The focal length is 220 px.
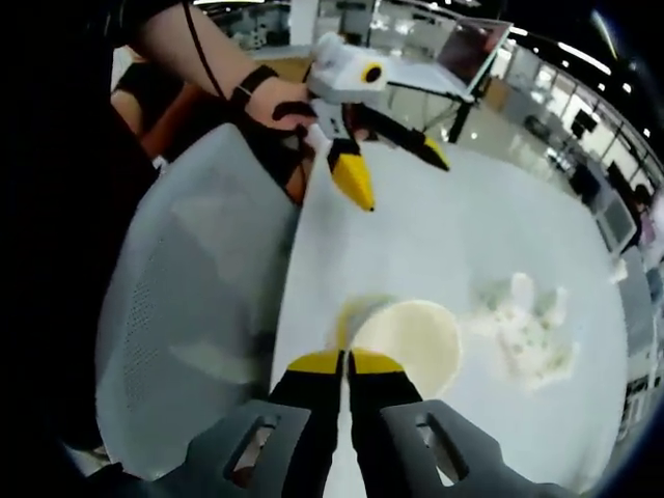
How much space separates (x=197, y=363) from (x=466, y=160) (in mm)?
642

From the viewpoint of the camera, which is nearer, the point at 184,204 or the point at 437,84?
the point at 184,204

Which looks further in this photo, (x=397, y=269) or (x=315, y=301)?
(x=397, y=269)

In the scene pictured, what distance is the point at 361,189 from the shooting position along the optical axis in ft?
0.548

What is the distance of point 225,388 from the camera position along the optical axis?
19.1 cm

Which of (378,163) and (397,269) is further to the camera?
(378,163)

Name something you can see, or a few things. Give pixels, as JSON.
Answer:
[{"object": "tilted top cup", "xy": [407, 346]}]

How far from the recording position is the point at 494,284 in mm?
287

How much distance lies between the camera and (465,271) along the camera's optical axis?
295 millimetres

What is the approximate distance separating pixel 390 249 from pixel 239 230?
7.90 inches

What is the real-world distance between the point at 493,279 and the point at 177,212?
16.59 inches

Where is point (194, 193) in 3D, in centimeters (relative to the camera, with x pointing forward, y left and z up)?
(17.4, 14.6, 5.8)

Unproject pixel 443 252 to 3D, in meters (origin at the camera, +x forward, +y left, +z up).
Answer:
(0.309, -0.151, 0.000)

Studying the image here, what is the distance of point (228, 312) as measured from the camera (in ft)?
0.715

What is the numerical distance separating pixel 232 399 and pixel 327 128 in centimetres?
31.3

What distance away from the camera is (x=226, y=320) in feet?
0.702

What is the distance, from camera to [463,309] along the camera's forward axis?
26.5cm

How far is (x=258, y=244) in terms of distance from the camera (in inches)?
10.60
